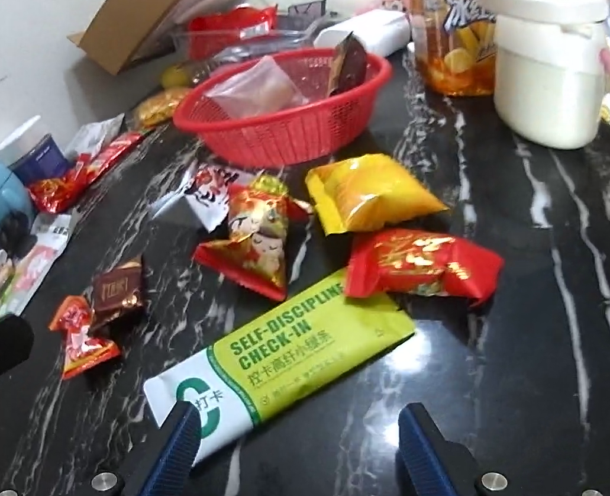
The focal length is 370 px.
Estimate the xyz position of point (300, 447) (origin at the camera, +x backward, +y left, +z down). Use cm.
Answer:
(-13.4, 0.2, 8.2)

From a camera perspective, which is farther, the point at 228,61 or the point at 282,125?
the point at 228,61

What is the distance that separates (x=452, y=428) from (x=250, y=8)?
0.590 meters

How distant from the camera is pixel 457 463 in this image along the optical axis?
0.074 metres

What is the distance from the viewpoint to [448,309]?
0.166 m

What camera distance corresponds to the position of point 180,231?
25.8 centimetres

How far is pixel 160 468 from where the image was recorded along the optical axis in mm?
73

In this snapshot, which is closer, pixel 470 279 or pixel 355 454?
pixel 355 454

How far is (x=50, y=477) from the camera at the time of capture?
137mm

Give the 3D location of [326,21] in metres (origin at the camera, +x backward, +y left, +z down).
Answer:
(-0.550, -0.038, -0.401)

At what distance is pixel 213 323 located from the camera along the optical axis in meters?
0.191

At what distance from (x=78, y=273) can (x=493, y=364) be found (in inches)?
11.68

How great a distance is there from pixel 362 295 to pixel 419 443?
8.6 centimetres

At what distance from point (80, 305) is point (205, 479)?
0.152m

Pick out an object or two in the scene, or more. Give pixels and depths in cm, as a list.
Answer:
- black marble table (574, 381): 12.4 cm
- green snack bar (284, 360): 15.5 cm

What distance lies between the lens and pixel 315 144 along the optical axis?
0.256 meters

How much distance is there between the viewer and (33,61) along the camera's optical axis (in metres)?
0.378

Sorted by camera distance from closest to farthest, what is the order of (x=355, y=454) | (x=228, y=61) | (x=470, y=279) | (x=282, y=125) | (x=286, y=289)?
(x=355, y=454)
(x=470, y=279)
(x=286, y=289)
(x=282, y=125)
(x=228, y=61)
